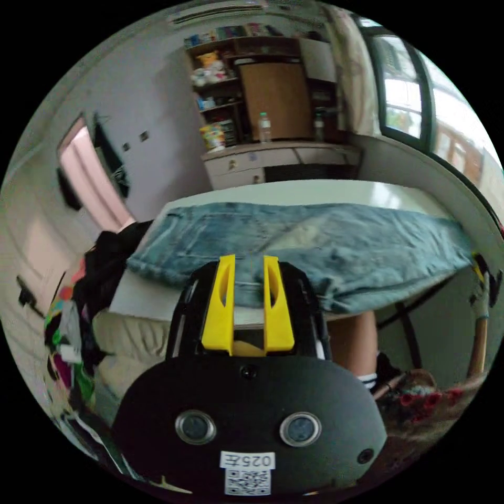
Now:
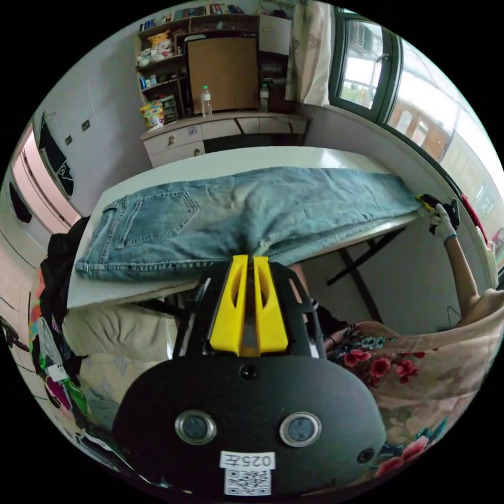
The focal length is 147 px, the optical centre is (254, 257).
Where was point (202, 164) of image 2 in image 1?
[275, 192]
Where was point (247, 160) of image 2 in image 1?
[320, 192]
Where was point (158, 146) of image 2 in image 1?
[219, 168]
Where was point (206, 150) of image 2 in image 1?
[267, 178]
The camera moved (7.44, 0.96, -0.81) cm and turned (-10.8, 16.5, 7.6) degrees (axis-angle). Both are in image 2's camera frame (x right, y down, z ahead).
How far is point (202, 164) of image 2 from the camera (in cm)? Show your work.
Same point in image 1: (275, 192)
Lens distortion: too large to triangulate
Depth ≈ 37.3 cm
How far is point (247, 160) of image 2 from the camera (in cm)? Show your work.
Same point in image 1: (320, 192)
Lens distortion: too large to triangulate
Depth ≈ 39.0 cm
